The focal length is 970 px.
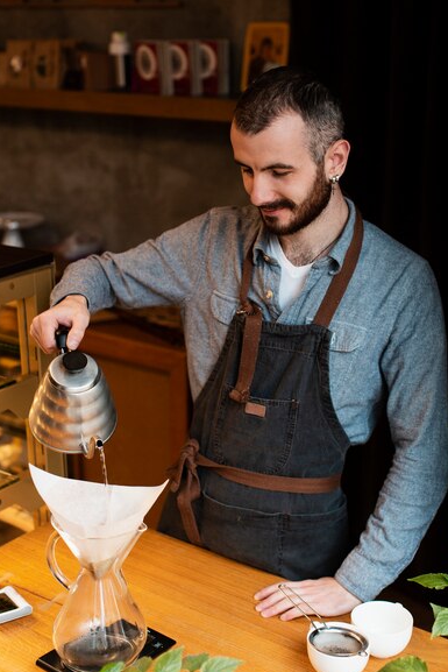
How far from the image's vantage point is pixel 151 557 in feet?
5.98

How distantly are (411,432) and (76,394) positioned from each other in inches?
27.2

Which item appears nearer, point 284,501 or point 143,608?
point 143,608

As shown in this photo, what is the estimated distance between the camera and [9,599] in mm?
1646

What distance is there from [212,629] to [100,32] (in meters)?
2.67

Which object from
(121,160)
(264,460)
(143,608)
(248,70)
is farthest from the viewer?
(121,160)

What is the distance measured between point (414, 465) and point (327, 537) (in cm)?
28

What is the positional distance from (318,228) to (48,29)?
231cm

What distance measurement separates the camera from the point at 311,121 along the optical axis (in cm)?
181

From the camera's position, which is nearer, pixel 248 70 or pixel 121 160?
pixel 248 70

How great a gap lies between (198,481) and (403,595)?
138 cm

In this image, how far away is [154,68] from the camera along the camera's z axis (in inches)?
133

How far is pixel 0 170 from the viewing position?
4.19 meters

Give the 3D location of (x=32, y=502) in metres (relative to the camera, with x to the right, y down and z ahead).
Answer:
(-0.37, 0.32, 1.90)

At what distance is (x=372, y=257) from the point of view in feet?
6.33

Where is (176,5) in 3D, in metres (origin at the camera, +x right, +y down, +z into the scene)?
(-0.17, -1.16, 3.42)

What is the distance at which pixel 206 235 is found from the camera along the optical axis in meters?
2.12

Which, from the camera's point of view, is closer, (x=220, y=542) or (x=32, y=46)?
(x=220, y=542)

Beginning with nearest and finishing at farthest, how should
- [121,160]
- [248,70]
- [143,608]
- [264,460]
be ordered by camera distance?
1. [143,608]
2. [264,460]
3. [248,70]
4. [121,160]

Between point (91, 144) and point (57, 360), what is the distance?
250 centimetres

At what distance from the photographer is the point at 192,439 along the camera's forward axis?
2.06 m

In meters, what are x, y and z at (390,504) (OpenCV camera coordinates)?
(0.32, 0.32, 1.87)

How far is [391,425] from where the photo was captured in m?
1.90
